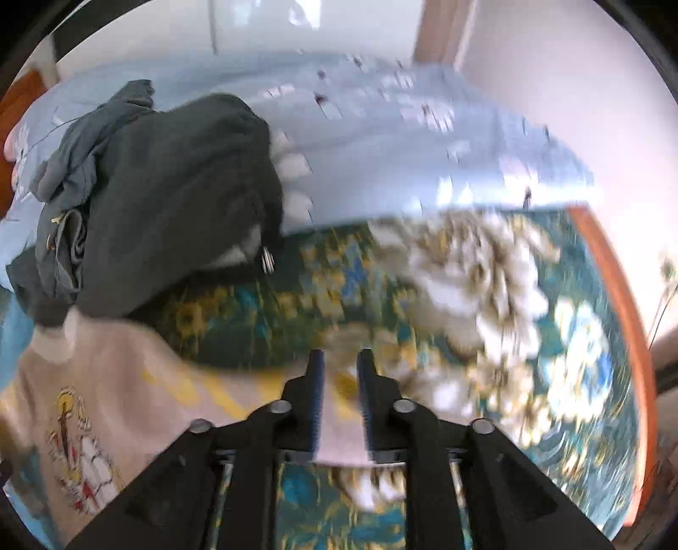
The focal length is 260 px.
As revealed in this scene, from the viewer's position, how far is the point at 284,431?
7.2 centimetres

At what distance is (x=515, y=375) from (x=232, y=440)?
0.981ft

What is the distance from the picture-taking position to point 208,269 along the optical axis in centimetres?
27.0

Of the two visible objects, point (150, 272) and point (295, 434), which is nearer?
point (295, 434)

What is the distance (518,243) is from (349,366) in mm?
319

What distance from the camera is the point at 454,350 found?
25.3cm

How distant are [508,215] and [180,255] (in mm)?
473

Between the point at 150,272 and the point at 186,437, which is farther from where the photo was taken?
the point at 150,272

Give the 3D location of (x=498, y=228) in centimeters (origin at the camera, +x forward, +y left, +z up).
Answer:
(33.8, -24.9, 9.6)

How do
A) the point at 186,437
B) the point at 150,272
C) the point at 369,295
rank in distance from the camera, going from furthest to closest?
the point at 369,295 > the point at 150,272 > the point at 186,437

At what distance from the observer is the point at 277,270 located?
0.928 ft

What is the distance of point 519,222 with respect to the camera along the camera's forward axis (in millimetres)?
348

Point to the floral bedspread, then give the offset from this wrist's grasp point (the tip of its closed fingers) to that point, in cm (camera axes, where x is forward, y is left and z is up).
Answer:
(509, 339), offset (13.0, -20.5, -2.2)

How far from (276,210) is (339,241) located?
3.30 inches

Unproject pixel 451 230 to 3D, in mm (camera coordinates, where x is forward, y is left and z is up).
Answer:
(331, -160, 84)

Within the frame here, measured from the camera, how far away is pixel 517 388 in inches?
9.07

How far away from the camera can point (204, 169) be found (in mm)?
219

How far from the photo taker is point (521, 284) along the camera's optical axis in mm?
293

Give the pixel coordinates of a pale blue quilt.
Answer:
(403,161)
